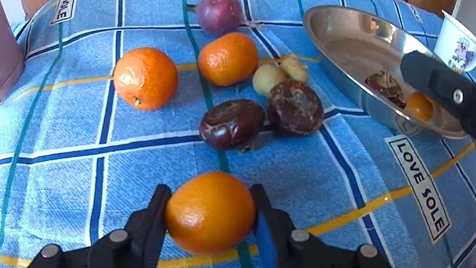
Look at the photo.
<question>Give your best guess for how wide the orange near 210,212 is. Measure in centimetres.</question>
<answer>3.9 centimetres</answer>
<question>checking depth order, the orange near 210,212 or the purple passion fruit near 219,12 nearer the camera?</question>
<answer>The orange</answer>
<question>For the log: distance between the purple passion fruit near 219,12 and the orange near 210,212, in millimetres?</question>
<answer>199 millimetres</answer>
